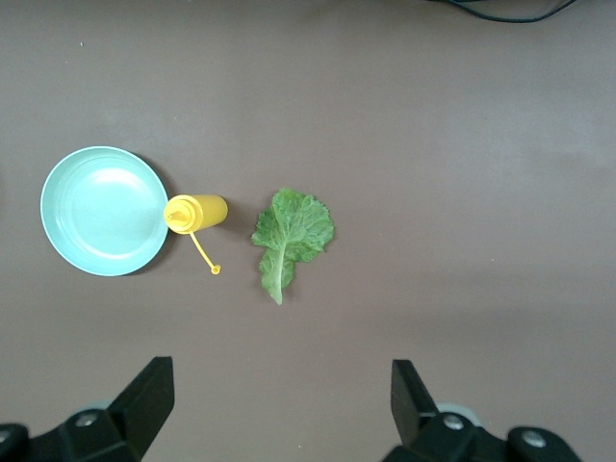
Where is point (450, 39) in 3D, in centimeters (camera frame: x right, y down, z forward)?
(20.9, -28.7, 55.0)

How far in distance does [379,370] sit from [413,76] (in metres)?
0.47

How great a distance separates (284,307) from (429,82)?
0.41 meters

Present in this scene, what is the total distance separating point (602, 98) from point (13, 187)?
3.021 feet

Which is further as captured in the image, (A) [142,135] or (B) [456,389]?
(B) [456,389]

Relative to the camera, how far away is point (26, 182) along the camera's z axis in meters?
0.58

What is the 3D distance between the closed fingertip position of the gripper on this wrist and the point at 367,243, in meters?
0.44

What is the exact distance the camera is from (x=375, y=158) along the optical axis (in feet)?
1.88

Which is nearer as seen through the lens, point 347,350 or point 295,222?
point 295,222

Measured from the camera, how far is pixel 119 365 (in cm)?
62.0

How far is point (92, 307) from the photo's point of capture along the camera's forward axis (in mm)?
608

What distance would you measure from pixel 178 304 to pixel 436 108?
51.0 centimetres

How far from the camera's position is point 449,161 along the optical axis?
1.874ft

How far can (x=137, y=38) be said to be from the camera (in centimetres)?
55.6

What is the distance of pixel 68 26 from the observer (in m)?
0.56

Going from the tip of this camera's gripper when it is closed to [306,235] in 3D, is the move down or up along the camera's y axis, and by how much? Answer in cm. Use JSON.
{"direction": "up", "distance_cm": 5.6}

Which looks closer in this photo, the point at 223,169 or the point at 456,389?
the point at 223,169

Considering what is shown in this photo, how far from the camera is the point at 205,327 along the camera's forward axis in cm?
61.0

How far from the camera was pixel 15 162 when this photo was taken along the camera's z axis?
582mm

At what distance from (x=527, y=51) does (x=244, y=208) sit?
0.49 m

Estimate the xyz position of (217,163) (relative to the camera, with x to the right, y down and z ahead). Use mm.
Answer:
(-145, -108, 577)

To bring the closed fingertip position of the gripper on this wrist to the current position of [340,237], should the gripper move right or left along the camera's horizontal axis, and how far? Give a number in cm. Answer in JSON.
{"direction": "right", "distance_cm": 5.7}

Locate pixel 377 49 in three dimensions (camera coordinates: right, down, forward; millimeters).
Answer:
(100, -273, 553)

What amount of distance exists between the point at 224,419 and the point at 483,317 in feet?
1.52

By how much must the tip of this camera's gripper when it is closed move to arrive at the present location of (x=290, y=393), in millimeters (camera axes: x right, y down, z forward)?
(-23, 209, 457)
